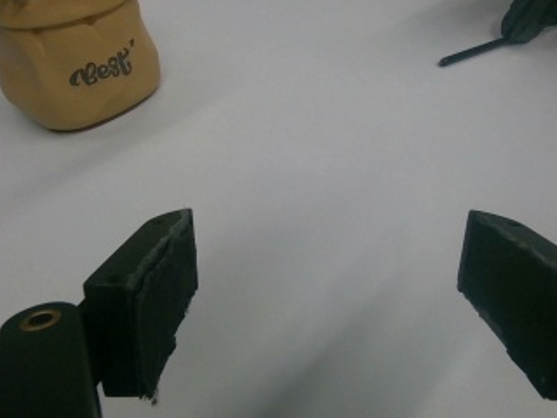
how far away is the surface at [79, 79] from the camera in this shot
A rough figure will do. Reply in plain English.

The z-distance from the camera to the surface at [79, 79] is 20 centimetres.

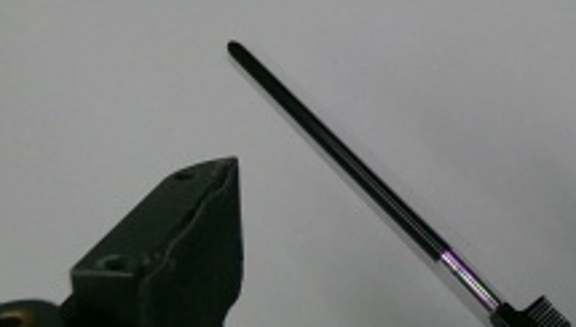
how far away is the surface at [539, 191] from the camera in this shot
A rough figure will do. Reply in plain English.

The z-distance from the camera to the surface at [539, 191] is 16 centimetres.

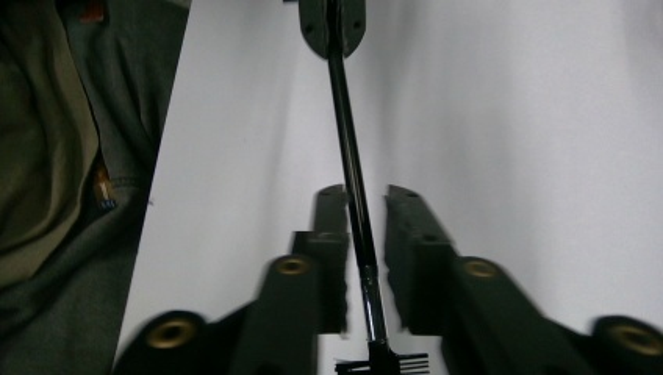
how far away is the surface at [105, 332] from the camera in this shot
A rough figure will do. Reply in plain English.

The z-distance from the camera to the surface at [105, 332] is 25 centimetres.

